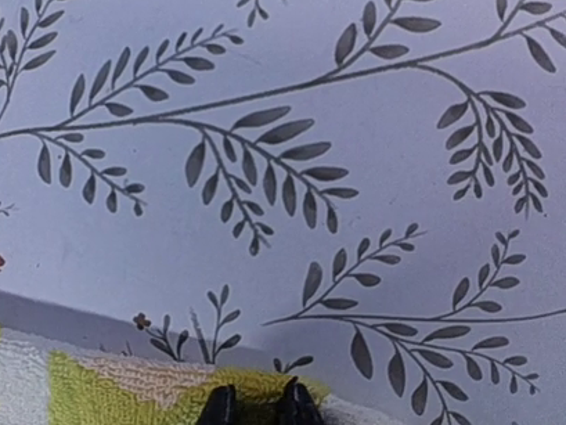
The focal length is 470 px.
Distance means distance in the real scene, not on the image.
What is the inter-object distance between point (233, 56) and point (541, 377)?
105 millimetres

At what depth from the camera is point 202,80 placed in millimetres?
106

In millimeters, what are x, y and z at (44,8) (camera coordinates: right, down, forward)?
(-68, -57, 113)

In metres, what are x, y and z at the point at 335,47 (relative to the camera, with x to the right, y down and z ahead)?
(0.012, -0.037, 0.102)

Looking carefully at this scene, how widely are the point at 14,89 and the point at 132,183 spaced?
0.157 ft

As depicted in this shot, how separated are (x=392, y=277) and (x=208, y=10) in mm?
76

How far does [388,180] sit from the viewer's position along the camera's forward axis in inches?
3.96

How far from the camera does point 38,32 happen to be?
0.371ft

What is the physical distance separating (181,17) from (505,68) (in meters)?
0.079

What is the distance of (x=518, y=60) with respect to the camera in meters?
0.097

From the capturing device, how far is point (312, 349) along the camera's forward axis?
0.336 ft

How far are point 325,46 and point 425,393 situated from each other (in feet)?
0.269

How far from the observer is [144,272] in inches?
4.24

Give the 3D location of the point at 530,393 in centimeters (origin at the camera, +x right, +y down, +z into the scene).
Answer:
(5.8, 4.3, 9.5)

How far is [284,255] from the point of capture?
4.07 inches

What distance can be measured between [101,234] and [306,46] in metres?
0.066

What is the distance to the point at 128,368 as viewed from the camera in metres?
0.099

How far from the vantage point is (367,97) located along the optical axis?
0.101 metres
